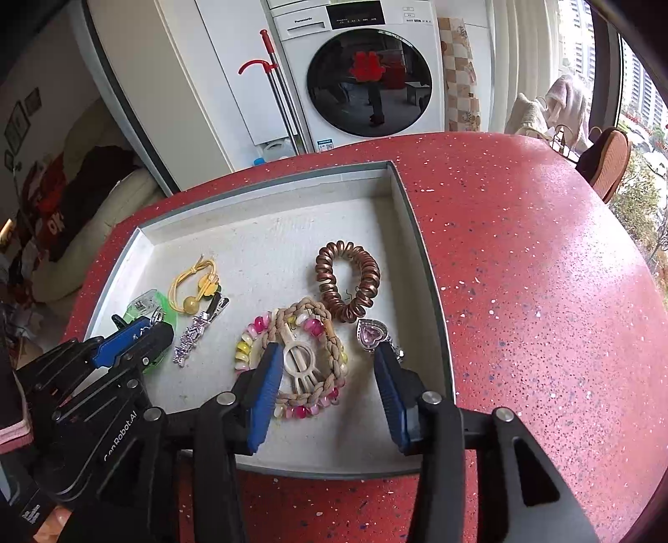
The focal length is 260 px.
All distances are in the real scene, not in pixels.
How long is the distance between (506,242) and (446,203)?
6.3cm

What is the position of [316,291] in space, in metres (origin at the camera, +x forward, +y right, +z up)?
(0.172, -0.007, -0.004)

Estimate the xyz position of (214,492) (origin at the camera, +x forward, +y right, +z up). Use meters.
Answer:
(0.041, -0.026, -0.048)

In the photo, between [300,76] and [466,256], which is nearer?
[466,256]

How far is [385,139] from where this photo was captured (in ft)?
0.936

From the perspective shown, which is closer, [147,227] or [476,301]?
[476,301]

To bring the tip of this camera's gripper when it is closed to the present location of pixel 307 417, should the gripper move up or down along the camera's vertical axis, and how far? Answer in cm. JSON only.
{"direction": "down", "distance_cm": 3.5}

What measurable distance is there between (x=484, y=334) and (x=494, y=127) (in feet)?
3.576

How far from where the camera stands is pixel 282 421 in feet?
0.418

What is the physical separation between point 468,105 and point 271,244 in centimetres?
117.9

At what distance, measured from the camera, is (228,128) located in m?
0.790

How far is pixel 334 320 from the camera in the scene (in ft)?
0.495

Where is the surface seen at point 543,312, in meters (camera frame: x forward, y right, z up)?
(0.126, 0.145, -0.018)

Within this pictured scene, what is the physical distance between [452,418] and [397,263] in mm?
120

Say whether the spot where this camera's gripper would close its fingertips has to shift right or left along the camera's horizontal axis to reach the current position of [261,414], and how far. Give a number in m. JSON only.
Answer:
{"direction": "left", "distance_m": 0.024}

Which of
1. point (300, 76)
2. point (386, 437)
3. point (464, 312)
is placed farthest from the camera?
point (300, 76)

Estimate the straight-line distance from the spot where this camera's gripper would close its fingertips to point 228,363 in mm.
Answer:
72

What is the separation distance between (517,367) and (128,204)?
3.481 ft

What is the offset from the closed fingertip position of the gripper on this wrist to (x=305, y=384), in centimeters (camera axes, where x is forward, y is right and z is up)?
(0.3, -1.3, -1.7)

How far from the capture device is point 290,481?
109 millimetres

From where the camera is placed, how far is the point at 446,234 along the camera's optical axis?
18.0 centimetres

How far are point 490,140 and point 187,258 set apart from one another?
391mm

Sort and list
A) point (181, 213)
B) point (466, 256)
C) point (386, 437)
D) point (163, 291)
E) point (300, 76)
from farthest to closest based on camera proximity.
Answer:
1. point (300, 76)
2. point (181, 213)
3. point (163, 291)
4. point (466, 256)
5. point (386, 437)

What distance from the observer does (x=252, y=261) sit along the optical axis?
0.666 feet

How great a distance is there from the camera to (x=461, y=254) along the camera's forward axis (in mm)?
167

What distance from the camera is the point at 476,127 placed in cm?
87.5
